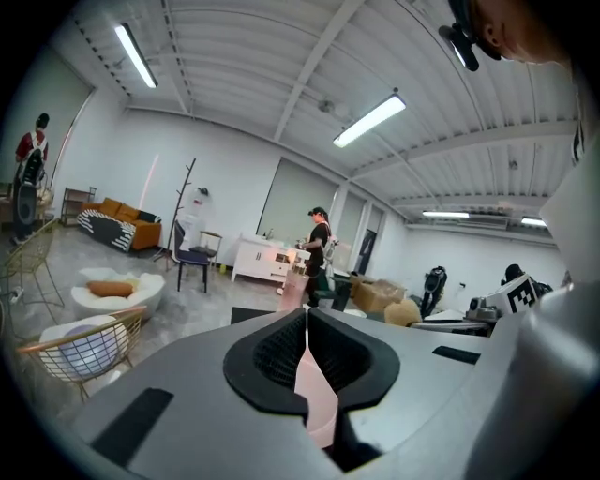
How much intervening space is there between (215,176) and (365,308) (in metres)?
3.764

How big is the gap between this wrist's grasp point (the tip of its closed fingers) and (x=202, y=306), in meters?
1.765

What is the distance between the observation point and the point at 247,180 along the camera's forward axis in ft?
8.294

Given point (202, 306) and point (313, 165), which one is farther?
point (313, 165)

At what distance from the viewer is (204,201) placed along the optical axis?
7.284ft

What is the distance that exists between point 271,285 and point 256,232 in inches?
41.99

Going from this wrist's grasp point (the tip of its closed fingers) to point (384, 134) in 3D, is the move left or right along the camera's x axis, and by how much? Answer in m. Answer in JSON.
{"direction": "right", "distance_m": 1.227}

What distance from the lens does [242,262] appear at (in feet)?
7.106

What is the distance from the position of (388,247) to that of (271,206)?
374.9 cm

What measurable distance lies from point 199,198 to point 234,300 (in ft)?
5.958

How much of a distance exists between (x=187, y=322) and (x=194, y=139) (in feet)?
9.960

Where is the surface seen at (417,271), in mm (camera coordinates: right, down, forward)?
(3678, 1048, 3851)

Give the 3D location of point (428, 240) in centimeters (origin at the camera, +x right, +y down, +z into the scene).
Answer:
(402.5, 4.0, 373.8)

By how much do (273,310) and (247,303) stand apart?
0.357 metres

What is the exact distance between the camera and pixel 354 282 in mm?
2949

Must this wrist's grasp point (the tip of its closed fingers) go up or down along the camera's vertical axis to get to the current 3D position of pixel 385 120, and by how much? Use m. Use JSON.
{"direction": "up", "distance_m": 1.697}

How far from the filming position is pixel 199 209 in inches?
84.69

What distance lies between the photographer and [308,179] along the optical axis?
310.8cm

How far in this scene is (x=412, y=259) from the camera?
4.120 metres

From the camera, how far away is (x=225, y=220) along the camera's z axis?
2418 mm

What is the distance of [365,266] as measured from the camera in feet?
13.757

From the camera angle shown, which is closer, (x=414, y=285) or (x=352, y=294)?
(x=352, y=294)

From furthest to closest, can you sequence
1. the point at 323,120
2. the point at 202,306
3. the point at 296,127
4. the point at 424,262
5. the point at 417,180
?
the point at 424,262 > the point at 417,180 > the point at 296,127 > the point at 323,120 > the point at 202,306

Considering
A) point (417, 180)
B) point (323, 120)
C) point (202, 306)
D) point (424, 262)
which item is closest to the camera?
point (202, 306)

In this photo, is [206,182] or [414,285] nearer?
[206,182]

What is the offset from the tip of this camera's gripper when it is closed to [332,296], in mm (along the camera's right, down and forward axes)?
(99, 168, 408)

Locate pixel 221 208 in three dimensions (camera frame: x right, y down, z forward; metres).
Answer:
(-1.516, -0.564, 2.369)
